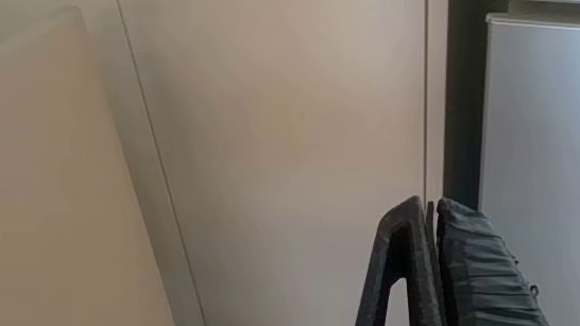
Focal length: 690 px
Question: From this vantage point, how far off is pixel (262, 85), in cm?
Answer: Approx. 68.7 centimeters.

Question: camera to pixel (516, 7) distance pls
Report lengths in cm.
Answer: Approx. 48.3 centimeters.

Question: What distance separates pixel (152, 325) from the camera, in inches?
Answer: Approx. 31.9 inches.

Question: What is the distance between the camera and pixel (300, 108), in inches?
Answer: Approx. 27.0 inches.

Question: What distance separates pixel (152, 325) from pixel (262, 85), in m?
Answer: Approx. 0.324 meters.

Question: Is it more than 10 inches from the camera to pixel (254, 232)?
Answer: Yes.

